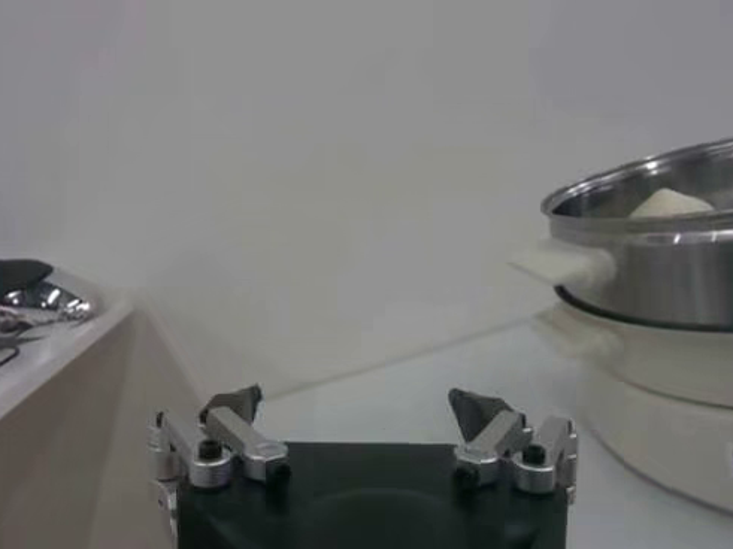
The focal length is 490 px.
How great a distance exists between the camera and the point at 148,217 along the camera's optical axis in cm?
65.8

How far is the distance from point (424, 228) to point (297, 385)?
300 mm

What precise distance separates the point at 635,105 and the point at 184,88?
0.61 meters

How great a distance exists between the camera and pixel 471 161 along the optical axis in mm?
693

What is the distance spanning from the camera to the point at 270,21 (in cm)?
62.3

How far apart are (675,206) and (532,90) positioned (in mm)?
307

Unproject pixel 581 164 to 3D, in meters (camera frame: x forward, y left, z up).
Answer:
(0.711, -0.303, 0.155)

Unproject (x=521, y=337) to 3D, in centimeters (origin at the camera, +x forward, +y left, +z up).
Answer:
(71.3, -22.1, -9.1)

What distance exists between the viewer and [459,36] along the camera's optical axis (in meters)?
0.65

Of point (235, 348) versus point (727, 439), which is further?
point (235, 348)

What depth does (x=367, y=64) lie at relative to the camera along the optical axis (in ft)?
2.13

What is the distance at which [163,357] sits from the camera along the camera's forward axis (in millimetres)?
705

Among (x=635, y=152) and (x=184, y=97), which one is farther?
(x=635, y=152)

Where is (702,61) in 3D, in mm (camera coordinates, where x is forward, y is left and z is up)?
(695, -460, 291)

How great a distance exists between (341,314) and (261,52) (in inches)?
14.58

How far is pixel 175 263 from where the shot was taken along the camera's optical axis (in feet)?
2.22

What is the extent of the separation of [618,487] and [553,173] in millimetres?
442

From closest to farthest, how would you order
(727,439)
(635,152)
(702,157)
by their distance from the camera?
1. (727,439)
2. (702,157)
3. (635,152)

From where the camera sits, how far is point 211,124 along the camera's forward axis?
2.105 feet

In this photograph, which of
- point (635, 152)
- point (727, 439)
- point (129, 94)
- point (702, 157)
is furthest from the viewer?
point (635, 152)

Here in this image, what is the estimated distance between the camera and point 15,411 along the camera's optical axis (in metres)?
0.69

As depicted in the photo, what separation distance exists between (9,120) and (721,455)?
81.8 centimetres

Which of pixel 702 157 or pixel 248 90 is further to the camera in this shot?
pixel 248 90
